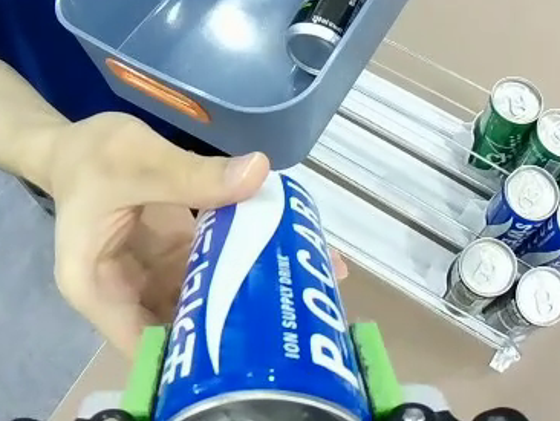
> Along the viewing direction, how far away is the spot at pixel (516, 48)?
66.4 cm
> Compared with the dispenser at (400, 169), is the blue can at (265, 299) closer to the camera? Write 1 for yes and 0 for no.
1
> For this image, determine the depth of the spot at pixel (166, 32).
42.4 cm
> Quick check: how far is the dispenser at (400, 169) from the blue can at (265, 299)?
51.1 cm
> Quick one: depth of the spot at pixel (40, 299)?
154.5 cm
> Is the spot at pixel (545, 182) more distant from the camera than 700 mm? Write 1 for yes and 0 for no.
0
